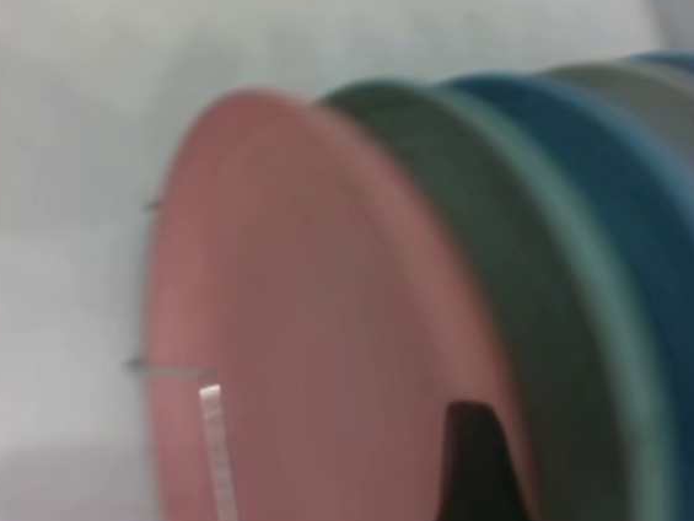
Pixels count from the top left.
### Tell me how far into the scene pixel 267,41 sits, measured from the camera. Answer in cm. Round it.
Approximately 37 cm

### Which of the two, pixel 138,59 or pixel 485,445, is further from the camera?
Pixel 138,59

### What is the distance between the camera and pixel 30,235? Answer in cm. Round it.
Approximately 30 cm

### Quick one: depth of pixel 133,363? Answer in cm. Round it.
Approximately 31 cm

### Give me the depth of pixel 71,124. Answer in cm. Round it.
Approximately 32 cm

